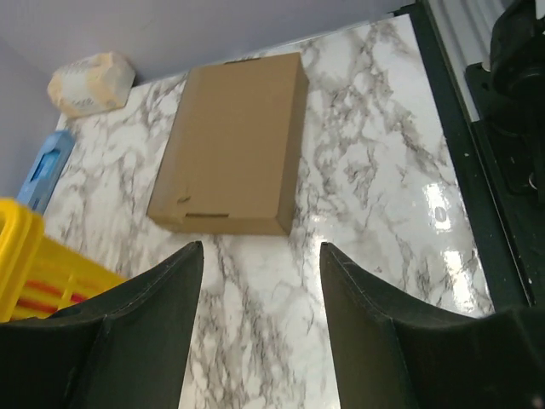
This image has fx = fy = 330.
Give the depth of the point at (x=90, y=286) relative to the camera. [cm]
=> About 32.3 cm
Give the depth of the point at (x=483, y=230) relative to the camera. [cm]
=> About 37.7 cm
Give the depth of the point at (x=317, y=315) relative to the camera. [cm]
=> About 38.6 cm
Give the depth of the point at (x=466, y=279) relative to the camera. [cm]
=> About 35.8 cm
